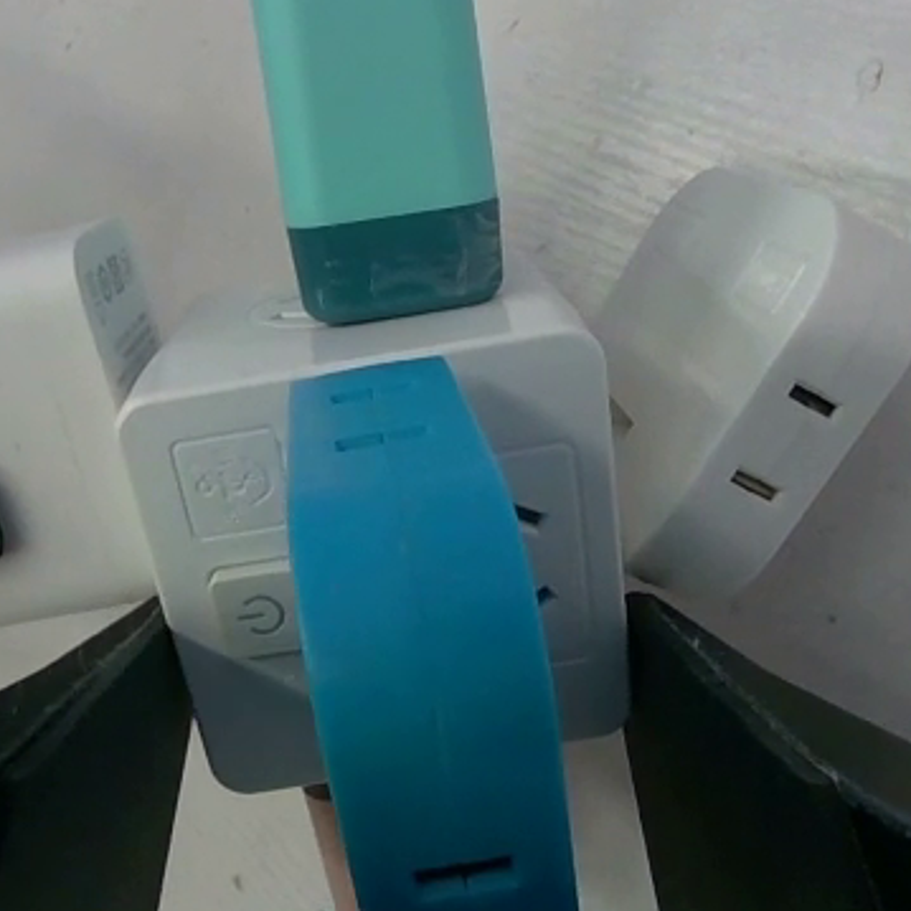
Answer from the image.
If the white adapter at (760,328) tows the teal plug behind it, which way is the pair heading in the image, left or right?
right
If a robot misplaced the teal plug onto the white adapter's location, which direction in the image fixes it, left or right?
left
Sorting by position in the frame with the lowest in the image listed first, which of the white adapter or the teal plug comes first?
the white adapter
